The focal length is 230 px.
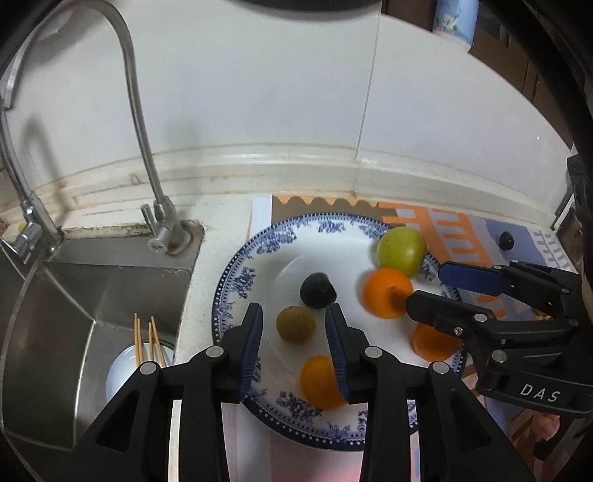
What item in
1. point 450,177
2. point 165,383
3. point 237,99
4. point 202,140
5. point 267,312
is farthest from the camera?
point 450,177

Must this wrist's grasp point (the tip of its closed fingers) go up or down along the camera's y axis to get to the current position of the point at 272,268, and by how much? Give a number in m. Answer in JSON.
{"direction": "up", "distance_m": 0.020}

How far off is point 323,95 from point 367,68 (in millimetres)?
64

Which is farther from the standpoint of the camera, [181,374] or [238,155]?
[238,155]

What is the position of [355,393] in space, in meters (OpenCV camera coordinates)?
(0.021, 0.049, 0.066)

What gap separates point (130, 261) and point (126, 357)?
169 mm

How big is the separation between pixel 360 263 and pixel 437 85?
0.817ft

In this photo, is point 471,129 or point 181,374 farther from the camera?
point 471,129

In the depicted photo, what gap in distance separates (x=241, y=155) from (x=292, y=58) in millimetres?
134

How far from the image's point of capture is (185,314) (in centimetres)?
17.2

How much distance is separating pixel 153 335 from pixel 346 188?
361mm

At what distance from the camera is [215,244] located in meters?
0.226

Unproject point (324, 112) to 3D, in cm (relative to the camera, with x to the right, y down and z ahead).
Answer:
(3.6, -16.2, 22.7)

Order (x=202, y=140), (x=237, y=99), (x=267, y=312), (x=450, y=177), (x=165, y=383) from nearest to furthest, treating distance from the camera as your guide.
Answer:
(x=165, y=383), (x=267, y=312), (x=237, y=99), (x=202, y=140), (x=450, y=177)

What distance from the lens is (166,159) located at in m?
0.251

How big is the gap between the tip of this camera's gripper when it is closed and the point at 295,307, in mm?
26

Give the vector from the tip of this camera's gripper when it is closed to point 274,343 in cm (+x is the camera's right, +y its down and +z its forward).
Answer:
(-1.3, 3.1, 2.5)

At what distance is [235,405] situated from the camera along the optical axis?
0.126 meters

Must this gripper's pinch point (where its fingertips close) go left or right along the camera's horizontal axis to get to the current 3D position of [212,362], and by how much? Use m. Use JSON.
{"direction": "left", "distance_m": 0.029}

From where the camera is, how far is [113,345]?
0.988 ft

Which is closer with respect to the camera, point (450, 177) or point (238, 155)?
point (238, 155)

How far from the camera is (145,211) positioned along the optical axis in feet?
0.551

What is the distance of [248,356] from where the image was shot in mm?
82

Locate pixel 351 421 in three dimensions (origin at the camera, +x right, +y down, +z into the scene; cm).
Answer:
(3.7, 10.9, 11.3)

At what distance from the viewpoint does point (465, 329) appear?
0.081 m

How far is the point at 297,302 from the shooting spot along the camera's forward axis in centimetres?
18.0

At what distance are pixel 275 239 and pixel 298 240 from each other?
0.075 feet
